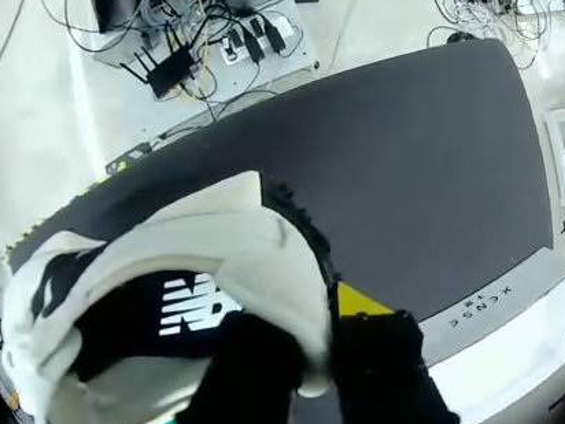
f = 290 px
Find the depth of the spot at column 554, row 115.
Close to 89.1 cm.

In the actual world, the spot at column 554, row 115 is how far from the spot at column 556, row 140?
Around 15.6 cm.

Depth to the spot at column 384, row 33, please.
It's about 97.8 cm away.

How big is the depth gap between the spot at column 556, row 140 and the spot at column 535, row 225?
Around 60.0 cm deeper.

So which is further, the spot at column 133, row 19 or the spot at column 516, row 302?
Probably the spot at column 133, row 19.

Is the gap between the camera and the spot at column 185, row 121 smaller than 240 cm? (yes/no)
yes

